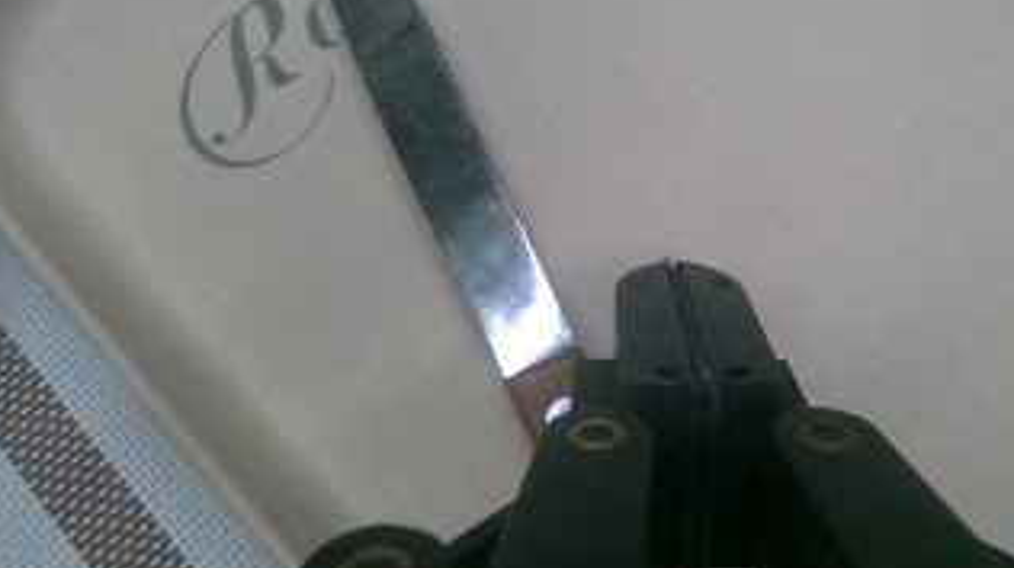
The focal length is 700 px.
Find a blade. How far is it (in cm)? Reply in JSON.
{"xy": [412, 91], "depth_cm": 13.0}
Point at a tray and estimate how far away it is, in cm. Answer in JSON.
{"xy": [912, 107], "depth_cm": 12.9}
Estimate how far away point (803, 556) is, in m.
0.064
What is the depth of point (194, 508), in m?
0.112
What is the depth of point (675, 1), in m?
0.137
